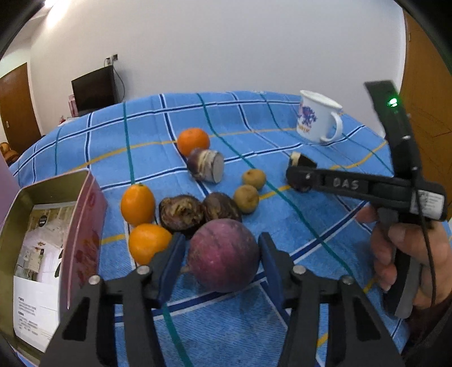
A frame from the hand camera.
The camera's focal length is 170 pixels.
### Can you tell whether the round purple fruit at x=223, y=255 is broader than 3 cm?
yes

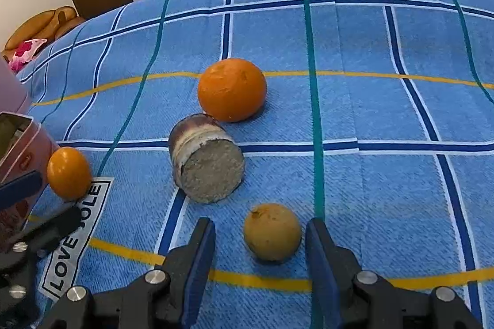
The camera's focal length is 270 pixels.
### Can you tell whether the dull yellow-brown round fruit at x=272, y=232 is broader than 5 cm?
no

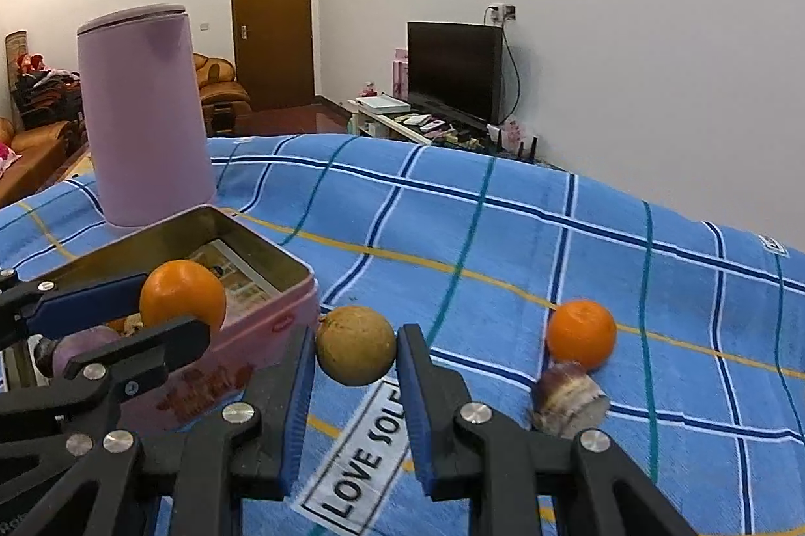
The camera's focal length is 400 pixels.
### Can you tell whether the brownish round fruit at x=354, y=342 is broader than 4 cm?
no

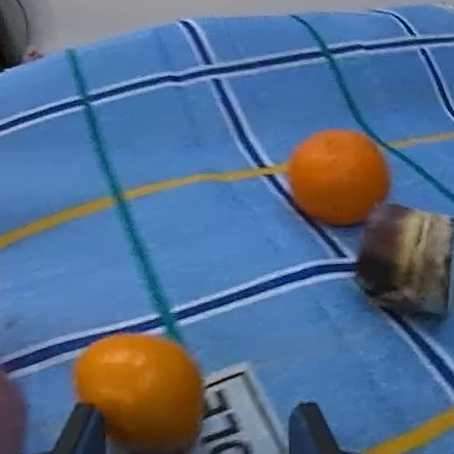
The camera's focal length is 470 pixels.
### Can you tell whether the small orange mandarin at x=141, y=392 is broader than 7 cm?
no

